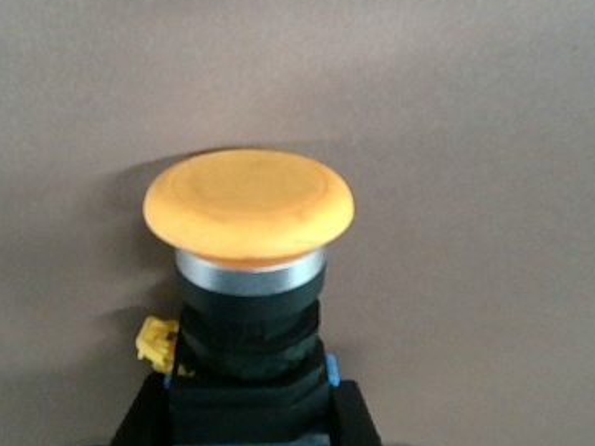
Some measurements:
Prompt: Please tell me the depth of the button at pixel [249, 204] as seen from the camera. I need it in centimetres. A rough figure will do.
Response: 12 cm

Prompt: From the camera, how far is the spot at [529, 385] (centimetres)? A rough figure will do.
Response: 18 cm

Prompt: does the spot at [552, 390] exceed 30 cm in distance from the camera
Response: No

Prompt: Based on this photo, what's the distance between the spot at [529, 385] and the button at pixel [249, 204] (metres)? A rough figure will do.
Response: 0.11 m

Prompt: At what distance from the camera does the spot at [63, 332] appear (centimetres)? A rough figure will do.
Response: 14 cm

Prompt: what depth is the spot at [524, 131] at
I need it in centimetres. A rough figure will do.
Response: 14 cm

